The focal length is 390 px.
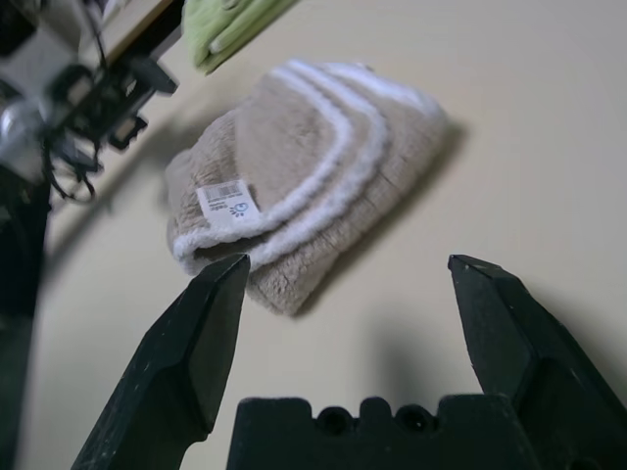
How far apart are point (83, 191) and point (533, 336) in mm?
531

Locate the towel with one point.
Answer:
[295, 166]

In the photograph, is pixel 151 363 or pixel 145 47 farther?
pixel 145 47

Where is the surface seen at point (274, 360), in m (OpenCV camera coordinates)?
(-0.016, 0.059, 0.183)

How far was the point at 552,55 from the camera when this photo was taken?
188 mm

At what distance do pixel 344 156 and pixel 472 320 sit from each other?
4.18 inches

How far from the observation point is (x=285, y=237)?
0.185m

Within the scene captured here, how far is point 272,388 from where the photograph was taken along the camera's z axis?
0.175m

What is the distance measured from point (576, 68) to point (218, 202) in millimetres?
186

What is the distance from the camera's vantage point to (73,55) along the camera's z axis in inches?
12.09

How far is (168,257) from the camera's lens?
11.34 inches

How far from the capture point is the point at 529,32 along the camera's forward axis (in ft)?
0.672

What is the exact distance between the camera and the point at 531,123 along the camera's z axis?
173 mm

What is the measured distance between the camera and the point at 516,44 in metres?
0.205

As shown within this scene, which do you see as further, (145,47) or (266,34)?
(145,47)

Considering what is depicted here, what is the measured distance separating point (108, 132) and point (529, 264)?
1.027 ft

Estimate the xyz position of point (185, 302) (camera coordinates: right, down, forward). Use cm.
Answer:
(-3.0, 1.6, 9.3)

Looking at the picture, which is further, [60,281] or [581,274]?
[60,281]
